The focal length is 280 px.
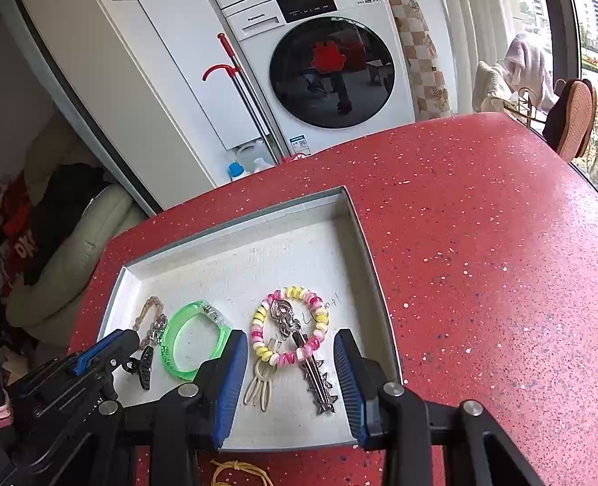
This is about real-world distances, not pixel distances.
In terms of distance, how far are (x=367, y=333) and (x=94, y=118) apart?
1.05 meters

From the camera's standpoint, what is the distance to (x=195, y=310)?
244 millimetres

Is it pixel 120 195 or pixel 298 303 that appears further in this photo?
pixel 120 195

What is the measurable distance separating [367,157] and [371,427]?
1.067 feet

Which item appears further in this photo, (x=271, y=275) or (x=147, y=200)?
(x=147, y=200)

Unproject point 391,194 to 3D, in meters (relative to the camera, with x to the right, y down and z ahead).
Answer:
(0.098, -0.052, 0.278)

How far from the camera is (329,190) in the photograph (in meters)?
0.26

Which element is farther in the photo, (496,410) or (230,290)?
(230,290)

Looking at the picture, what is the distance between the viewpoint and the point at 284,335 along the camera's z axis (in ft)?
0.68

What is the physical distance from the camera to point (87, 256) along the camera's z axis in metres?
0.71

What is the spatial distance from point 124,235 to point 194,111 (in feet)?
2.50

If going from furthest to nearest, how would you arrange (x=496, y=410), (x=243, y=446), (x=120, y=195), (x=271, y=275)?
1. (x=120, y=195)
2. (x=271, y=275)
3. (x=243, y=446)
4. (x=496, y=410)

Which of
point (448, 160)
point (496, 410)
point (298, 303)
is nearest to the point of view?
point (496, 410)

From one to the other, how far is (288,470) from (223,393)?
0.12 metres

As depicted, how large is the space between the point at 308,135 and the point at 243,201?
2.918ft

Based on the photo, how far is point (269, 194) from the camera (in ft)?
1.16

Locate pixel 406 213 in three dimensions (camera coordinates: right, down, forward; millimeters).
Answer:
(105, -30, 254)

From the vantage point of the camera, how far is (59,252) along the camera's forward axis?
0.79m

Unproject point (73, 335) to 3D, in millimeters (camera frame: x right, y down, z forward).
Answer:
(-370, 141, 319)

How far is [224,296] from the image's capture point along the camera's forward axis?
0.26 meters

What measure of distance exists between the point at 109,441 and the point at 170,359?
0.624 ft

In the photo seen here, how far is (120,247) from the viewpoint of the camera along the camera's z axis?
1.401 feet

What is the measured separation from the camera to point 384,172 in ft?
1.00
